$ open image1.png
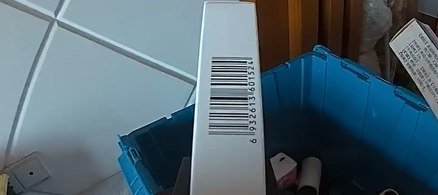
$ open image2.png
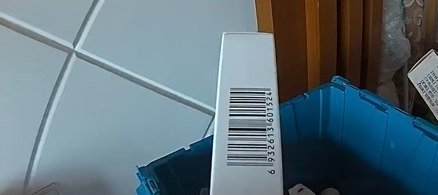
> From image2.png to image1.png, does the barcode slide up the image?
yes
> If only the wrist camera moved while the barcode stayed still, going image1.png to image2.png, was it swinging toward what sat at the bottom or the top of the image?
the top
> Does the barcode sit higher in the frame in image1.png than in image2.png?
yes
